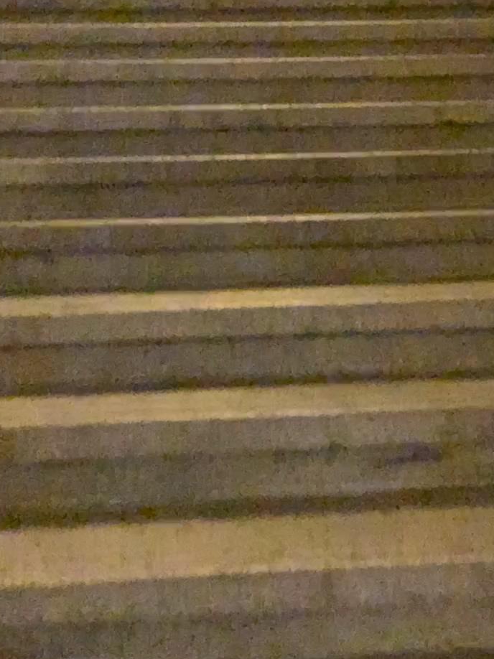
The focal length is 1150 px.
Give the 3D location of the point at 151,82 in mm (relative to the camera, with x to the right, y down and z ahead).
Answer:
(-296, -761, 3559)

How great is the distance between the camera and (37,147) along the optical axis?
3.12m

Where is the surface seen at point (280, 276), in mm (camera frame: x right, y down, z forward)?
(73, -116, 2534)

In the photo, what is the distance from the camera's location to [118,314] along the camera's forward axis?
2378mm

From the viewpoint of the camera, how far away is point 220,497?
1.94 metres

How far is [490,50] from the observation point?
3819mm

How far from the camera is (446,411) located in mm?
2041

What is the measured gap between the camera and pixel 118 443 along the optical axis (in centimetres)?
197

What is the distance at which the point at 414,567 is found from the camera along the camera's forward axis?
5.45 feet

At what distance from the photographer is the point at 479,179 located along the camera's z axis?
9.82ft

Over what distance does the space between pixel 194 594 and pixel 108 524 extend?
0.89 ft

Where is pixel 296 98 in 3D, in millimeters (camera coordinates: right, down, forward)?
(149, -702, 3482)

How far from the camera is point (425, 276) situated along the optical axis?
2.54 m
